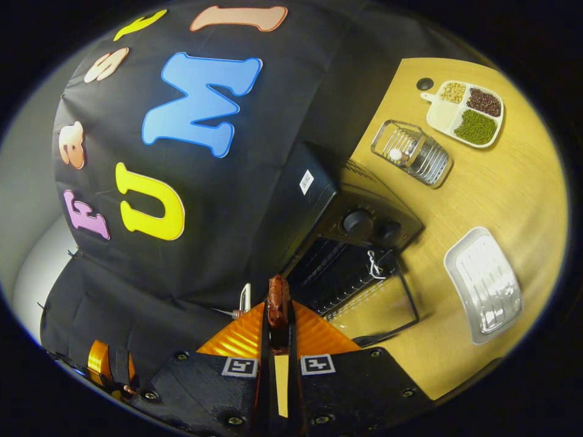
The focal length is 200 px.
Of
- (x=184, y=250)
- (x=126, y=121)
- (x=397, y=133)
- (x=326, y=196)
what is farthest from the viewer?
(x=184, y=250)

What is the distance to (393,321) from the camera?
10.02 inches

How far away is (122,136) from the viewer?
38.9cm

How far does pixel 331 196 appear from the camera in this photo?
0.21 meters

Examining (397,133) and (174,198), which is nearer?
(397,133)

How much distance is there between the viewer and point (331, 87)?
0.40 metres

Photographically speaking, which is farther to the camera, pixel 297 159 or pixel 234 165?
pixel 234 165

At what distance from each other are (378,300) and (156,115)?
0.76 meters

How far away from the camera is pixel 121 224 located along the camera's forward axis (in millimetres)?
549

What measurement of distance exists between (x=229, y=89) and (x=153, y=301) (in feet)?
3.48

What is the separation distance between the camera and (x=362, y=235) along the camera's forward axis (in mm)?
235

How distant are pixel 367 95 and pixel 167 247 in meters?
0.89

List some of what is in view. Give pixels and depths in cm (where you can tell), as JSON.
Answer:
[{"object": "white tray", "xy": [482, 286]}, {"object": "wooden table", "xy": [492, 200]}, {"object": "wire rack", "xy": [413, 152]}, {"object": "black oven", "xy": [346, 224], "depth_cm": 22.8}]

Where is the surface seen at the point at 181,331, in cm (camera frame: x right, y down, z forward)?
(-53.9, 64.6, 70.4)

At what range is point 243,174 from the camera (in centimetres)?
54.1

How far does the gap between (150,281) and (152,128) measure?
29.43 inches

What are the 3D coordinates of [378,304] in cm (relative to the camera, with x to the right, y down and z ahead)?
(16.5, 17.7, 30.2)

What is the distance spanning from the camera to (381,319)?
28.0 centimetres
